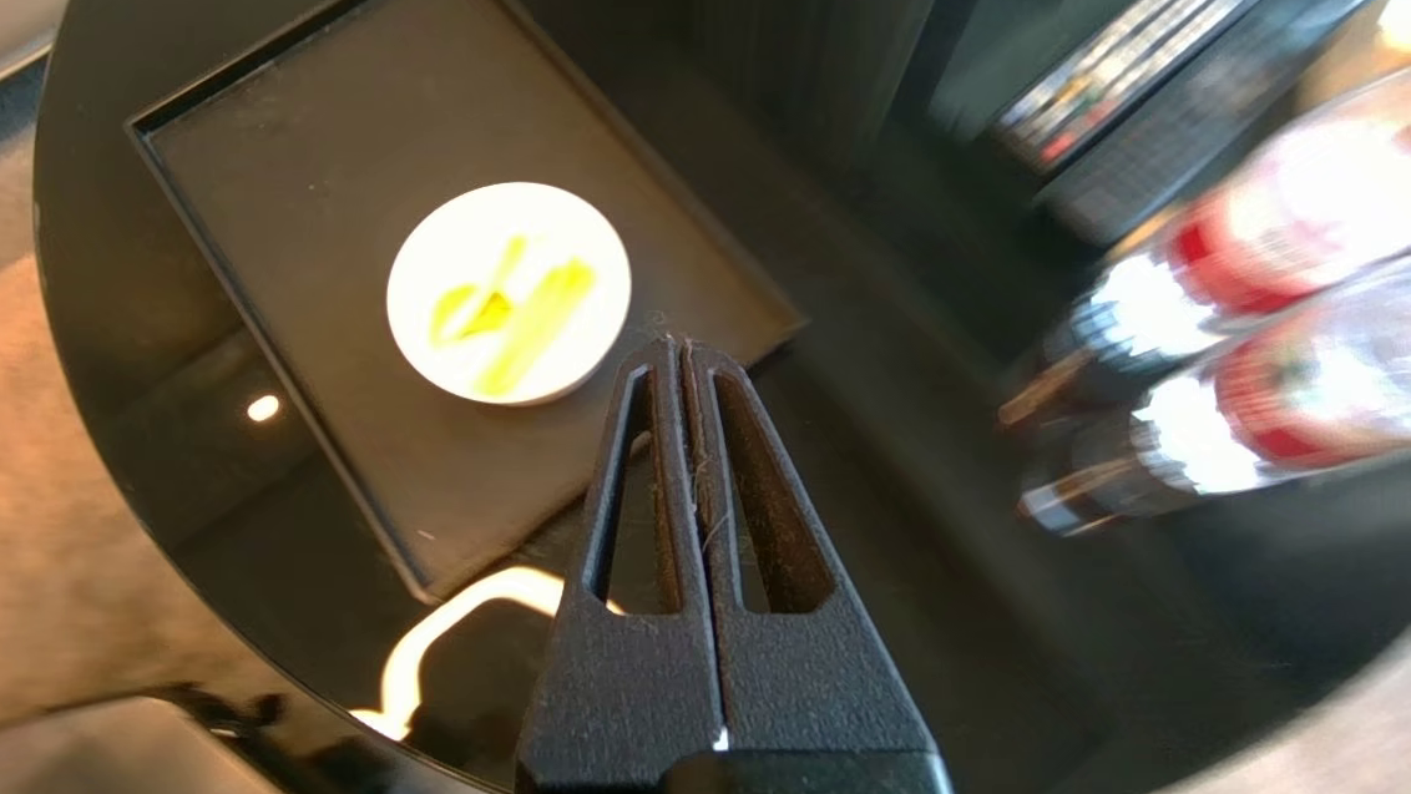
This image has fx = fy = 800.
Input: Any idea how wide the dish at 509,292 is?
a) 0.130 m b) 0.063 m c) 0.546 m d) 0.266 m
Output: a) 0.130 m
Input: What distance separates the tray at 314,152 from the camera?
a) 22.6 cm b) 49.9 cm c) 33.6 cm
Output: b) 49.9 cm
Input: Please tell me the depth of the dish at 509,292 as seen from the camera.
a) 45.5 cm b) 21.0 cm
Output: a) 45.5 cm
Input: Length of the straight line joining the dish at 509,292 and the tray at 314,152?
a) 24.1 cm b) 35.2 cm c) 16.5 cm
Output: c) 16.5 cm
